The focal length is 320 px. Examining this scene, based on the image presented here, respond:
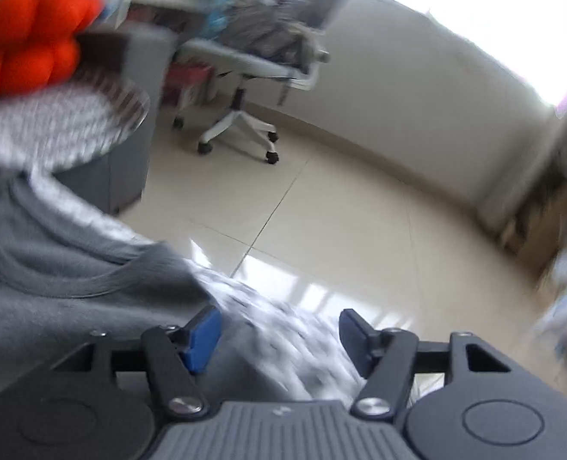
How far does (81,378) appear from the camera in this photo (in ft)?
0.194

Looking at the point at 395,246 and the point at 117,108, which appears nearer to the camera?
the point at 117,108

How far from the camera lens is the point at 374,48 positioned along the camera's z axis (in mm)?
1736

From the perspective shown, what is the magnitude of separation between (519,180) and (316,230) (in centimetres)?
148.0

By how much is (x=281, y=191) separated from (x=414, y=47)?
52.62 inches

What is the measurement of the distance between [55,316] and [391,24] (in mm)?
2163

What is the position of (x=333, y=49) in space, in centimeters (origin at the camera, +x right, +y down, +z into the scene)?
(32.3, -115.8, 180.5)

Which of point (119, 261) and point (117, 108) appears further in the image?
point (117, 108)

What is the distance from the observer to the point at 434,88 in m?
1.738

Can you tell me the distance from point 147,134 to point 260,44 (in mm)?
757

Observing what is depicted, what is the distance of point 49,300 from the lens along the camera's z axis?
0.489ft

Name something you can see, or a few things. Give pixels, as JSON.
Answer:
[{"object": "blanket", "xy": [298, 338]}]

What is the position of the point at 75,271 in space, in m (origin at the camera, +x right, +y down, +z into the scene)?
(-0.132, 0.026, 0.171)

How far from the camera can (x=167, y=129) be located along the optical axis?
1491 millimetres

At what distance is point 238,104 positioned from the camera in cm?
151.6

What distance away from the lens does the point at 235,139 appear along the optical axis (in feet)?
5.289

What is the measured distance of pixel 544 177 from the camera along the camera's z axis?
1.528m

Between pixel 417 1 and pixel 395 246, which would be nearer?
pixel 395 246
